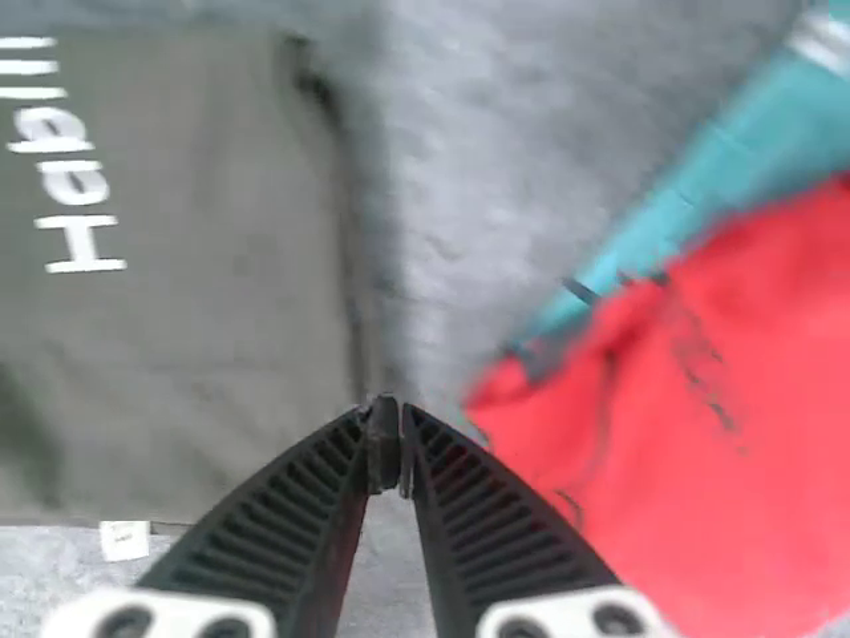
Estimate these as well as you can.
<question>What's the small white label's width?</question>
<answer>roughly 2.2 centimeters</answer>
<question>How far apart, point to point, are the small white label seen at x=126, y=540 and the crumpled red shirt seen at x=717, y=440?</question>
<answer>About 23.3 centimeters, straight-line.</answer>
